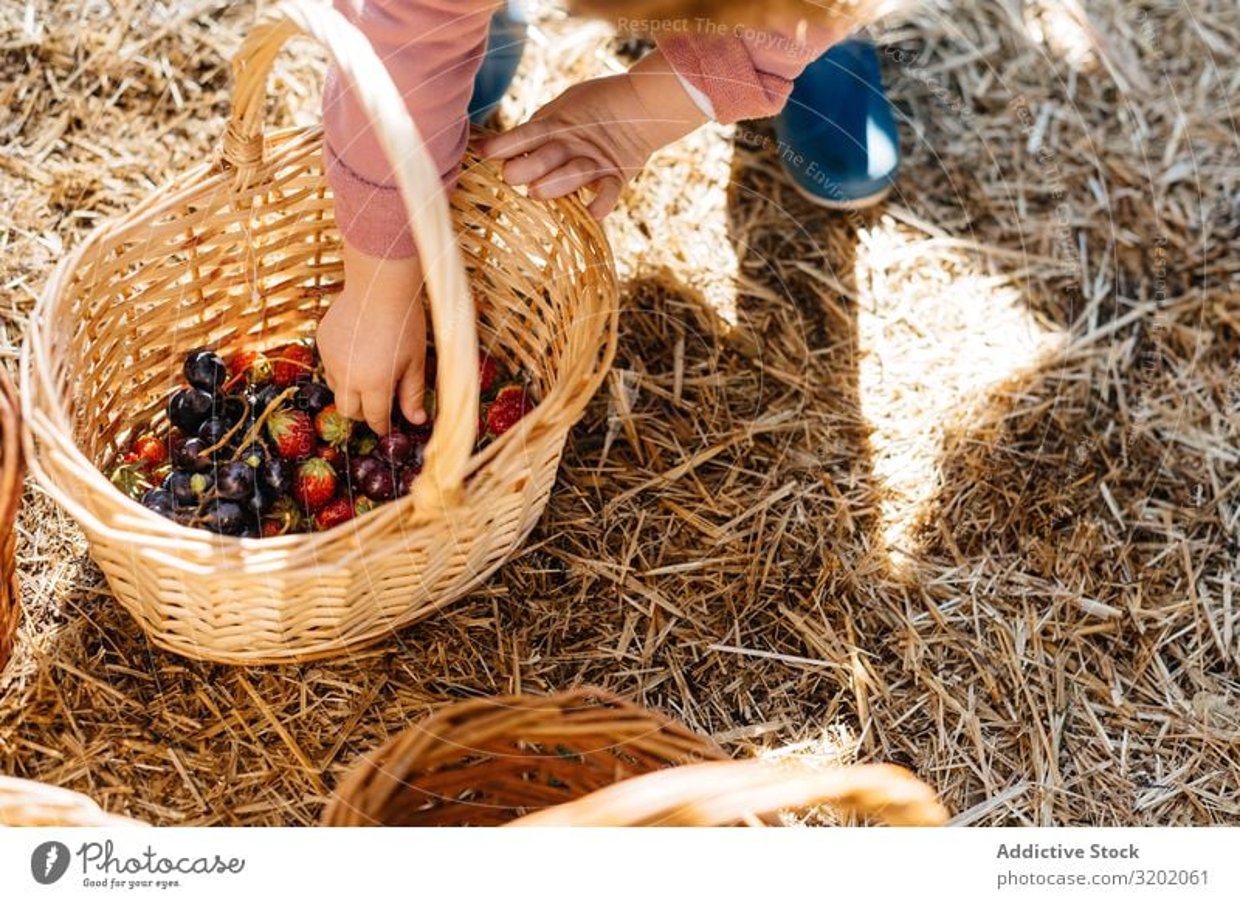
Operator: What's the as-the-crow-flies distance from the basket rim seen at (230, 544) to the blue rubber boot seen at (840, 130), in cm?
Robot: Around 53.2 centimeters.
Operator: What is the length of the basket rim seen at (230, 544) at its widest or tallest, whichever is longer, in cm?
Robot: Around 30.0 centimeters.
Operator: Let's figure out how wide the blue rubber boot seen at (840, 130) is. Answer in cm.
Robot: Around 8.1 centimeters.
